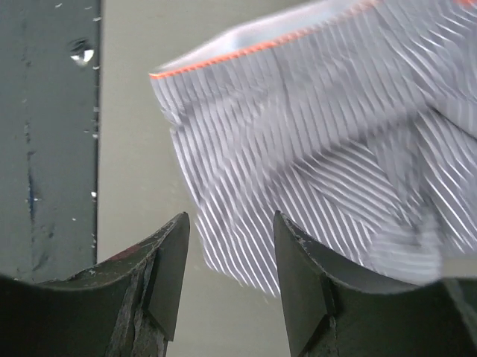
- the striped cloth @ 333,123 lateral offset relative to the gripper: Right 0.079 m.
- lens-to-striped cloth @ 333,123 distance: 0.231 m.
